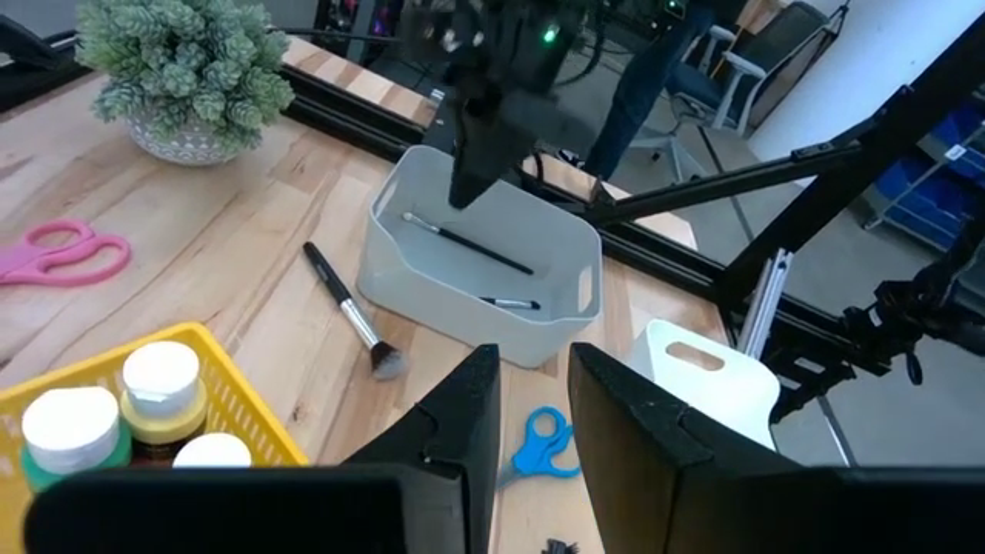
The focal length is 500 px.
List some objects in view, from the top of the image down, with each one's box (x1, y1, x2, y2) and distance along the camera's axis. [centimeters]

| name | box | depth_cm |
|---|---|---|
| potted green plant | [77, 0, 294, 165] | 34.2 |
| office chair | [629, 2, 830, 183] | 283.4 |
| gray plastic bin | [357, 146, 602, 368] | 38.1 |
| makeup brush | [303, 242, 405, 380] | 36.3 |
| white plastic bin | [626, 320, 780, 449] | 43.7 |
| yellow plastic basket | [0, 323, 308, 552] | 26.7 |
| white lidded bottle | [120, 342, 208, 465] | 20.1 |
| white lidded bottle | [22, 386, 131, 491] | 17.7 |
| blue scissors | [497, 406, 580, 488] | 36.7 |

